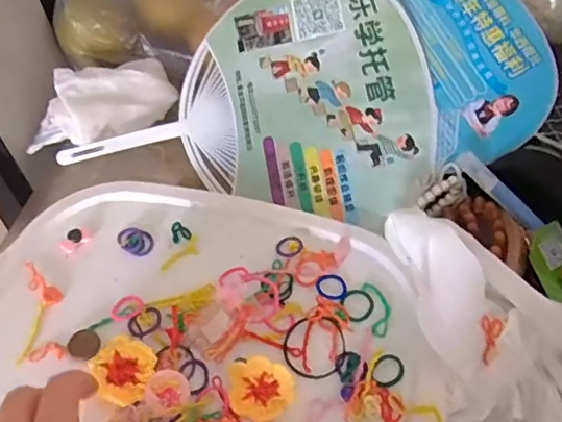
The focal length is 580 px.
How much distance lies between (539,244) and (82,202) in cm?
33.0

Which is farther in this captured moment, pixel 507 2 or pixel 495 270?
pixel 507 2

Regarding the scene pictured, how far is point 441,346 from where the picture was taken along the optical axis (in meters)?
0.36

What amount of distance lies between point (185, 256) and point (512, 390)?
0.23 meters

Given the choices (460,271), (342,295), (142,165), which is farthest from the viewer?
(142,165)

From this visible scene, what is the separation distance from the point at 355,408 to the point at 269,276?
107mm

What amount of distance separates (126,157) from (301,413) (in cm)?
28.5

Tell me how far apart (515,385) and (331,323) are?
116 millimetres

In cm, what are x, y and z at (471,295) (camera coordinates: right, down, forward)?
(11.8, 5.2, 37.0)

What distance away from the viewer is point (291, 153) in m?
0.47

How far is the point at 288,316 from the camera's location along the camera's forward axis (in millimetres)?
397

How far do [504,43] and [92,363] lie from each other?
0.38 metres

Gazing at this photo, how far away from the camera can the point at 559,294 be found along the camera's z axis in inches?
15.36

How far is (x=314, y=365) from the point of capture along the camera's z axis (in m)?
0.38

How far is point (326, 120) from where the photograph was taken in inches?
18.53

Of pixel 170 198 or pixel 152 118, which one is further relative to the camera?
pixel 152 118

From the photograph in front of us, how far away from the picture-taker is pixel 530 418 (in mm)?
362

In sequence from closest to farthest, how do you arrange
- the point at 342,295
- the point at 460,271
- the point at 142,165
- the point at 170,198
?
the point at 460,271 → the point at 342,295 → the point at 170,198 → the point at 142,165

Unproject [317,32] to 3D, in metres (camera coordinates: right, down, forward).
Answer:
(0.030, -0.149, 0.487)

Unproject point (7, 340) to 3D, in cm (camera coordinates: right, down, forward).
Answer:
(-18.1, 8.6, 37.9)

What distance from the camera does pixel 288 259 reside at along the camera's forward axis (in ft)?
1.39

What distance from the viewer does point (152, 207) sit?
44.8 cm

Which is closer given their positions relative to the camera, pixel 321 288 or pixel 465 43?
pixel 321 288
